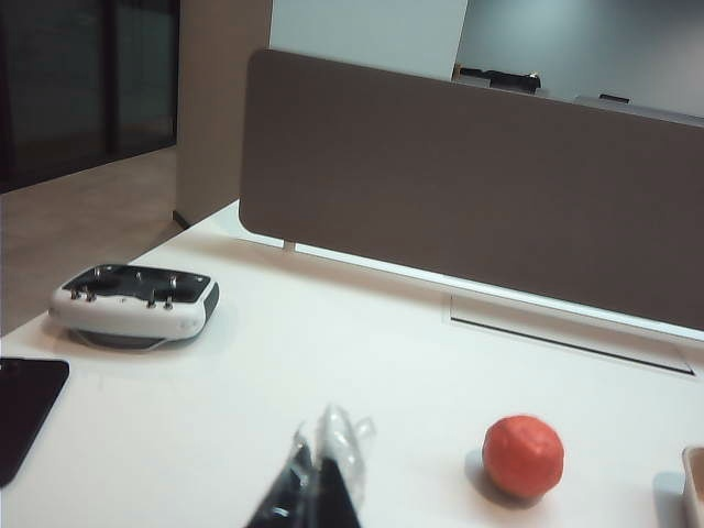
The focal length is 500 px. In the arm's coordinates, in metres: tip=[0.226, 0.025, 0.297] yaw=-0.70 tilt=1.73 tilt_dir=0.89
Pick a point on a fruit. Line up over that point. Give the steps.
Fruit: pixel (524, 451)
Spot straight below the gripper: below the picture
Offset right in the picture ≈ 0.186 m
Offset up in the picture ≈ 0.291 m
Picture right, in the arm's axes = (cos(yaw), sin(yaw)) = (cos(-0.70), sin(-0.70)) = (0.765, -0.644)
Picture up, in the arm's axes = (-sin(yaw), cos(yaw)) = (0.644, 0.765)
Move = offset right × picture right + offset up × picture up = 0.186 × (0.765, -0.644) + 0.291 × (0.644, 0.765) = (0.330, 0.103) m
Goal = tip + move = (0.226, 0.025) + (0.330, 0.103) = (0.556, 0.128) m
Distance to move = √(0.330² + 0.103²) = 0.346 m
Lined up before moving (within 0.02 m)? 0.346 ≥ 0.02, so no
